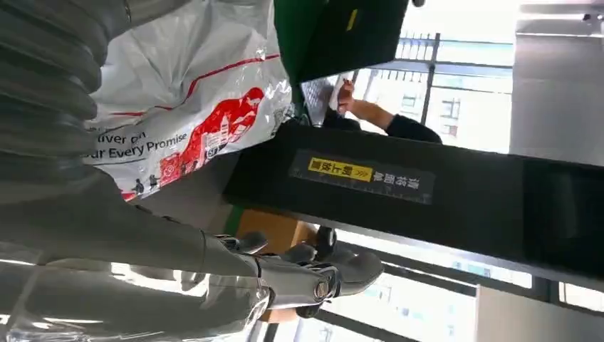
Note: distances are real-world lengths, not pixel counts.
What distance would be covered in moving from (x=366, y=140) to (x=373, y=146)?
0.57 inches

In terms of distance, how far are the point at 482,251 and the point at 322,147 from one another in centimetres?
25.1

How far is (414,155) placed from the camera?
43.3 centimetres

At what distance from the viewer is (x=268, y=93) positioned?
357 millimetres

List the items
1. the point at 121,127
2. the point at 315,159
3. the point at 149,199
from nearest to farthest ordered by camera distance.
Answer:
1. the point at 121,127
2. the point at 149,199
3. the point at 315,159

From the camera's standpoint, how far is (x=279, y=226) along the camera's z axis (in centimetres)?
58.3

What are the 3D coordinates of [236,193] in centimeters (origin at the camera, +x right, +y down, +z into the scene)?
(-10.2, 3.1, 47.5)

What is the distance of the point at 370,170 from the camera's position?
438 millimetres

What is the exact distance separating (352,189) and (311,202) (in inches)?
2.39

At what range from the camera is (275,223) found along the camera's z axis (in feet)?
1.927

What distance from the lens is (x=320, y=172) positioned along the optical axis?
1.497ft

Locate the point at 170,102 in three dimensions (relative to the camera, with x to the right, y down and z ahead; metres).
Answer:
(-0.106, -0.057, 0.248)

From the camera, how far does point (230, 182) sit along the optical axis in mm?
486

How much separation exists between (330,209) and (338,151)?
0.299 ft

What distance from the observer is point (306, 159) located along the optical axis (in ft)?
1.544

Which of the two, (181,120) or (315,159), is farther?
(315,159)

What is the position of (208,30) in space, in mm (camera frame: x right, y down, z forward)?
(-87, -132, 283)

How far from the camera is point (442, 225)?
383 millimetres

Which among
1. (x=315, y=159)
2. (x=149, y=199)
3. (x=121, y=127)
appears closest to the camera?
(x=121, y=127)

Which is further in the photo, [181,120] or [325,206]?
[325,206]

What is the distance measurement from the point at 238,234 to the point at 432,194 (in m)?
0.368

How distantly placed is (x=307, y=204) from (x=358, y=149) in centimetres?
11.2
